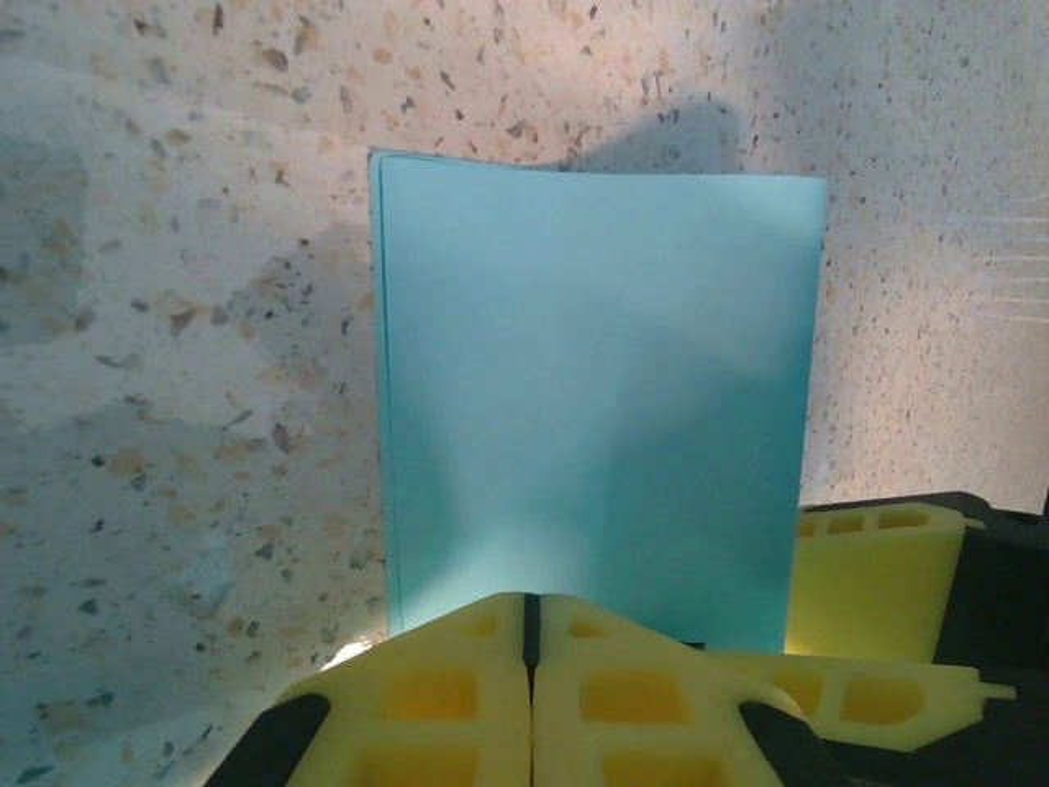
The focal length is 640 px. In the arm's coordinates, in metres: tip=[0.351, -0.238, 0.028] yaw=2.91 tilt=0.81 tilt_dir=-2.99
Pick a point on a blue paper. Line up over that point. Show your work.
Blue paper: pixel (595, 336)
Spot straight below the gripper: (467, 589)
Error right in the image ≈ 0.022 m
Error up in the image ≈ 0.040 m
Image right, in the arm's axes = (cos(yaw), sin(yaw)) = (cos(2.91), sin(2.91)) = (-0.973, 0.230)
Image up, in the arm's axes = (-sin(yaw), cos(yaw)) = (-0.230, -0.973)
Move = error right · image right + error up · image up = 0.022 · (-0.973, 0.230) + 0.040 · (-0.230, -0.973) = (-0.031, -0.034) m
Goal = tip + move = (0.351, -0.238) + (-0.031, -0.034) = (0.320, -0.272) m
Length of the move = √((-0.031)² + (-0.034)²) = 0.046 m
Lined up to begin with (within 0.02 m)? 0.046 ≥ 0.02, so no
